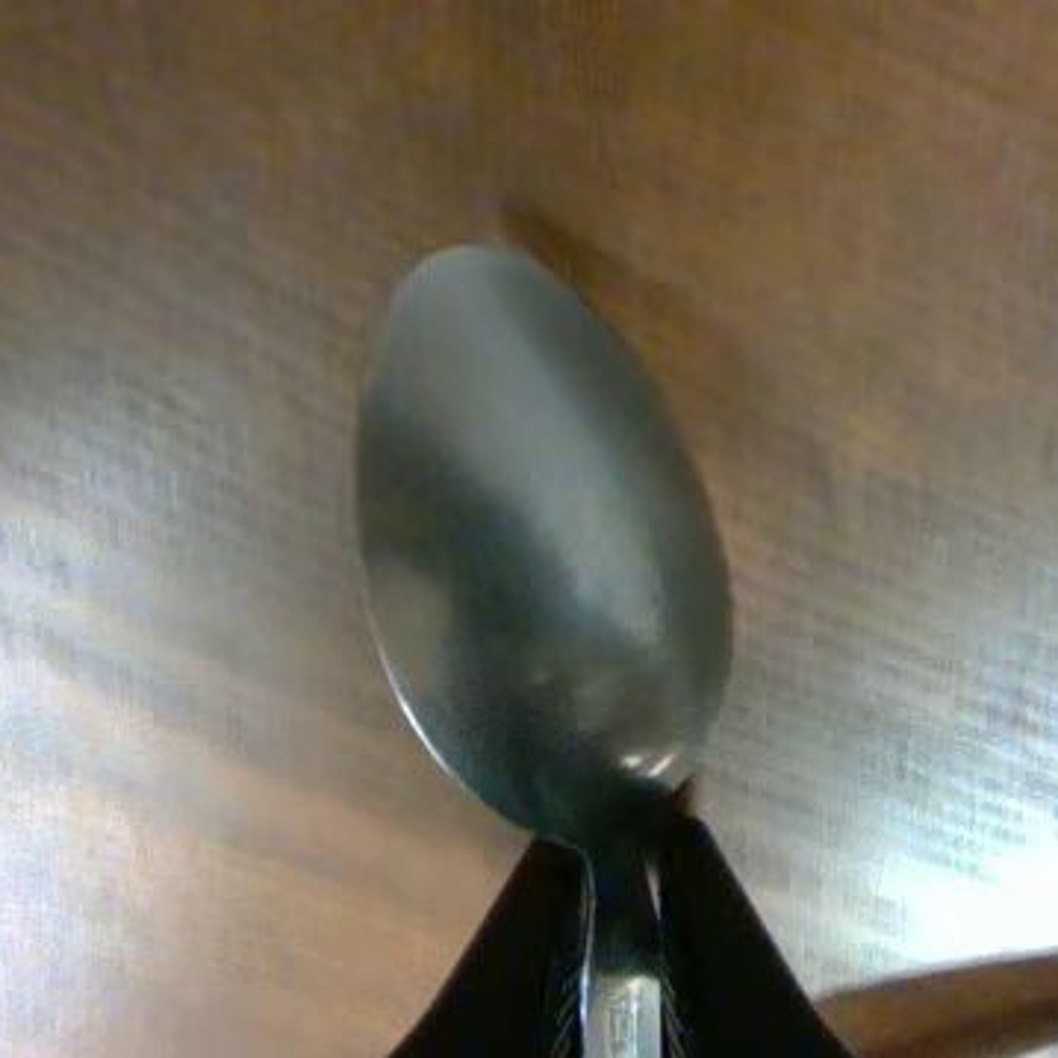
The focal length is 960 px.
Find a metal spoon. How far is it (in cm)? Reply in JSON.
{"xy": [543, 546], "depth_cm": 8.1}
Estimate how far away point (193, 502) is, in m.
0.085
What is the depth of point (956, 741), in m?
0.090
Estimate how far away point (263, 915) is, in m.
0.108
